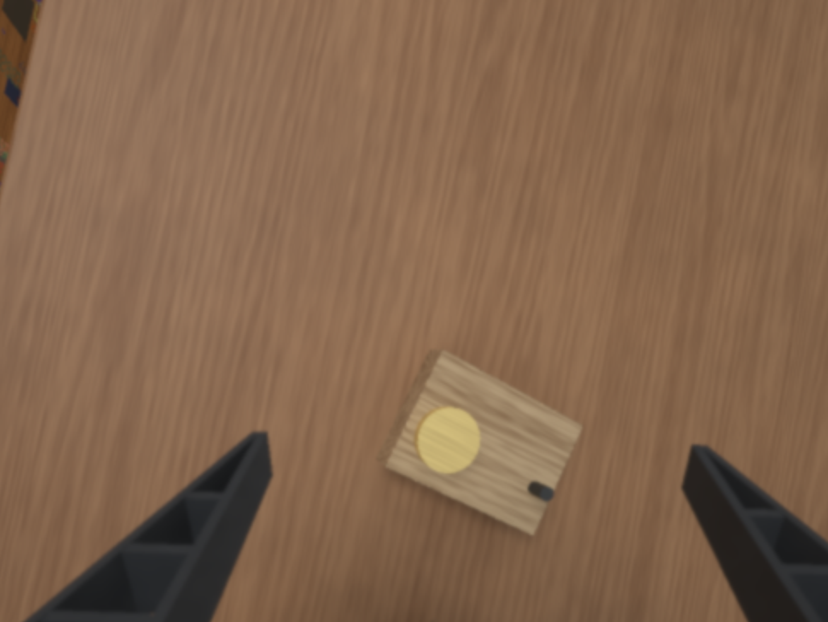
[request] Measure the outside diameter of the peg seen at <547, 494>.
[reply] 0.8 cm
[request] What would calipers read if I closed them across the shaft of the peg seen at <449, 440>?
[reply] 3.3 cm
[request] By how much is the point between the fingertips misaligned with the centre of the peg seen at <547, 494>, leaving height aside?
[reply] 10.7 cm
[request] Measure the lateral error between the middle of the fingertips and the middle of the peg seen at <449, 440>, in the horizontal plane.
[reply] 5.0 cm
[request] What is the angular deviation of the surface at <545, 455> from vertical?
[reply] 90°
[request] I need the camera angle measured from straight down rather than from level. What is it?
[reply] 15°
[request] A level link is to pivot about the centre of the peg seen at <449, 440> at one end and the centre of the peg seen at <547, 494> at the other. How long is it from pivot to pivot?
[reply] 5.8 cm
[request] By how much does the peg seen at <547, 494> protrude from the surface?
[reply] 1.5 cm
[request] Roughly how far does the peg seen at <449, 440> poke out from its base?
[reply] 0.7 cm
